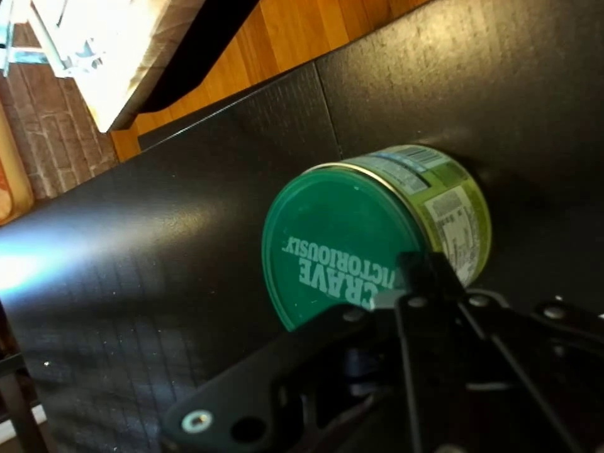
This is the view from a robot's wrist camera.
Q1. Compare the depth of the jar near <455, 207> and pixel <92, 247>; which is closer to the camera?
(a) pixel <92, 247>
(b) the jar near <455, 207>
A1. b

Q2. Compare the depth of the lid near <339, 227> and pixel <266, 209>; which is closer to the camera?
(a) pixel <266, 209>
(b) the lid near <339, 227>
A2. b

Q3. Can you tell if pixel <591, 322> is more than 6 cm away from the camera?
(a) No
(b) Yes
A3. b

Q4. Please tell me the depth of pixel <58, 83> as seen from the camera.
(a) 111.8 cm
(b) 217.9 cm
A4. b

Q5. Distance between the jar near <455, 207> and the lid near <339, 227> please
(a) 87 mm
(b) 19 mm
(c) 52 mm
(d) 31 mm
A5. c

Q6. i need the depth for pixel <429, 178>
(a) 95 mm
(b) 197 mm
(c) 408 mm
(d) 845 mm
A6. b

